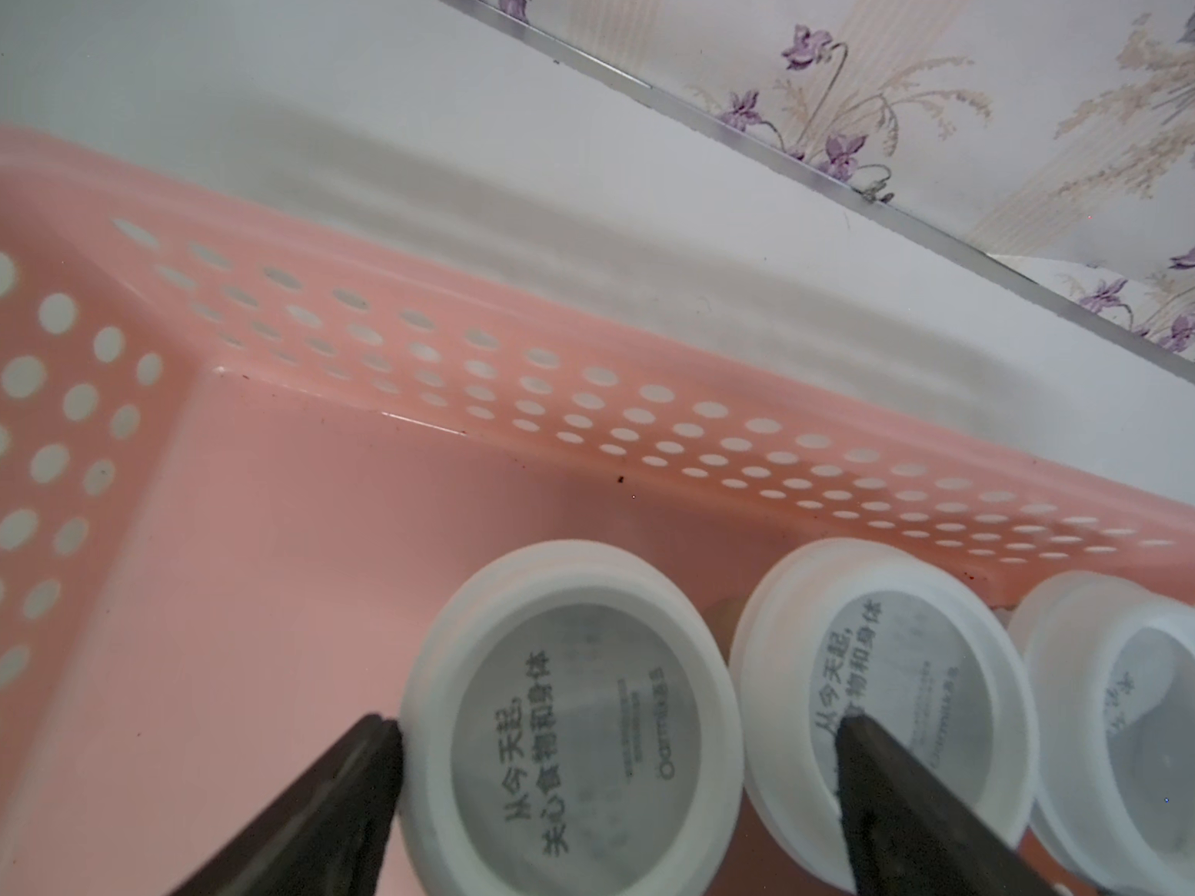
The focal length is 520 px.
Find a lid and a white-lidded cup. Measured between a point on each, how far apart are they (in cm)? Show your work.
Lid: pixel (570, 803), depth ≈ 9.4 cm
White-lidded cup: pixel (867, 633), depth ≈ 11.9 cm
Gap across the image ≈ 7.0 cm
Depth gap = 11.9 - 9.4 = 2.5 cm
Straight-line distance = √(gap across the image² + depth gap²) = √(7.0² + 2.5²) = 7.4 cm
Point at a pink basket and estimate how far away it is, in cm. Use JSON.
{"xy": [221, 428], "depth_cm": 16.5}
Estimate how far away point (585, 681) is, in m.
0.099
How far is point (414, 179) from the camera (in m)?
0.209
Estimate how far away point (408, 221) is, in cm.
20.4
